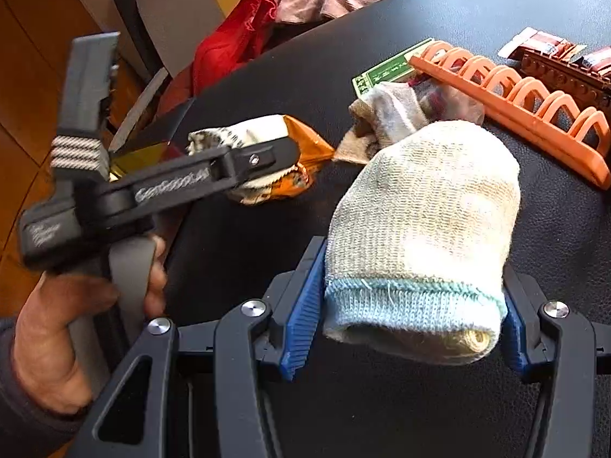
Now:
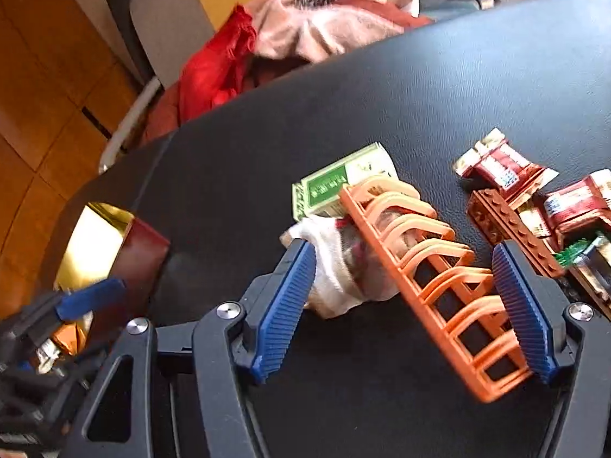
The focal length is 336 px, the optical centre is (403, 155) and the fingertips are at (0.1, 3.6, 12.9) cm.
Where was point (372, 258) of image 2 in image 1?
[450, 98]
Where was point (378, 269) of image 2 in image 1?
[455, 106]
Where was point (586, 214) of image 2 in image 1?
out of view
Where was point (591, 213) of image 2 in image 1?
out of view
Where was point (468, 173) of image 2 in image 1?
[515, 53]
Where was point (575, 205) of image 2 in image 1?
[607, 58]
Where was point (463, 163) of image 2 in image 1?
[506, 50]
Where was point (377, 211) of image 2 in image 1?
[450, 61]
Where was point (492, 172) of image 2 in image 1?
[535, 47]
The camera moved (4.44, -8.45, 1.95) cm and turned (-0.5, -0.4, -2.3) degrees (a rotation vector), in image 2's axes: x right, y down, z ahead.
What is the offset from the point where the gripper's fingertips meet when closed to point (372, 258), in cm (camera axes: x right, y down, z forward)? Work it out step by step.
Same point in image 1: (450, 98)
Lens distortion: small
Corrected for the turn = (450, 98) rotated by (0.5, 0.4, 2.3) degrees = (455, 97)
Parallax in y = 97 - 258 = -161 px
Pixels from centre = 97 - 155 = -58 px
Depth = (focal length * move down - pixels from centre * move ahead) / parallax = (336 * (-8.45) - (-58) * 1.95) / (-161) = (-2839.2 - (-113.1)) / (-161) = -2726.1 / (-161) = 16.9 cm
Right of the camera: about -1.6 cm
Down from the camera: about 5.4 cm
From the fingertips = (right, down, depth) - fingertips = (-1.6, 5.4, 16.9) - (0.1, 3.6, 12.9) = (-1.7, 1.8, 4.0) cm
Between the fingers? no
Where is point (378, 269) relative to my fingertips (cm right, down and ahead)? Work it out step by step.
Same point in image 1: (455, 106)
Lens distortion: small
Corrected for the turn = (455, 106) rotated by (0.5, 0.4, 2.3) degrees = (459, 105)
Parallax in y = 105 - 269 = -164 px
Pixels from centre = 105 - 155 = -50 px
Depth = (focal length * move down - pixels from centre * move ahead) / parallax = (336 * (-8.45) - (-50) * 1.95) / (-164) = (-2839.2 - (-97.5)) / (-164) = -2741.7 / (-164) = 16.7 cm
Right of the camera: about -1.3 cm
Down from the camera: about 5.9 cm
From the fingertips = (right, down, depth) - fingertips = (-1.3, 5.9, 16.7) - (0.1, 3.6, 12.9) = (-1.4, 2.3, 3.8) cm
Between the fingers? no
